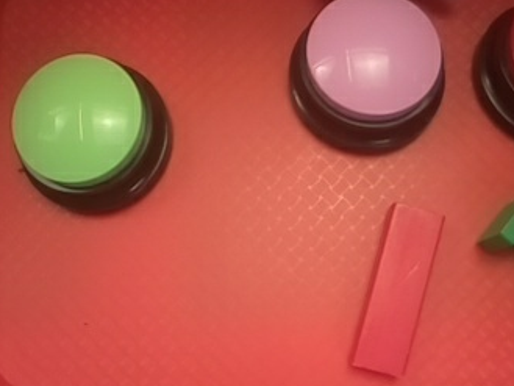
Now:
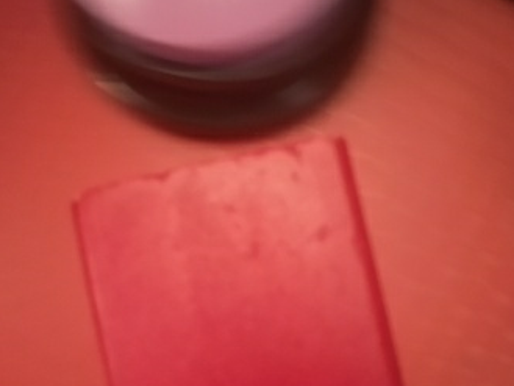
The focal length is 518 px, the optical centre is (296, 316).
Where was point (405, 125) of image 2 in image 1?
[429, 171]
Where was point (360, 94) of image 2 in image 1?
[413, 150]
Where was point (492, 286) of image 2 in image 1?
[447, 257]
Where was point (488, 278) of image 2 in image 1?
[446, 253]
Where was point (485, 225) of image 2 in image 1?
[452, 228]
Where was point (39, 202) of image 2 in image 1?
[250, 151]
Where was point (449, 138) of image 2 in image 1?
[448, 183]
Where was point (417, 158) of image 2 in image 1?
[430, 188]
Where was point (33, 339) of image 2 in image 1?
[226, 212]
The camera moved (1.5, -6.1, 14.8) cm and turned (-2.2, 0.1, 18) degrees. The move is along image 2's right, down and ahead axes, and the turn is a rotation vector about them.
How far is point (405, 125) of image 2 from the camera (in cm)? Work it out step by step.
In image 1: (429, 171)
Lens distortion: small
Without the rotation = (429, 171) rotated by (2.2, -0.1, -18) degrees = (375, 115)
Parallax in x = 375 - 405 = -30 px
Pixels from centre = 375 - 296 = 79 px
Depth = (focal length * move right - pixels from centre * move ahead) / parallax = (518 * 1.5 - 79 * 14.8) / (-30) = (777 - 1169.2) / (-30) = -392.2 / (-30) = 13.1 cm
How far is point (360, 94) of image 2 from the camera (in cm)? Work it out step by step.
In image 1: (413, 150)
Lens distortion: small
Without the rotation = (413, 150) rotated by (2.2, -0.1, -18) degrees = (353, 100)
Parallax in x = 353 - 360 = -7 px, too small to triangulate
Depth by eye ≈ 14.0 cm
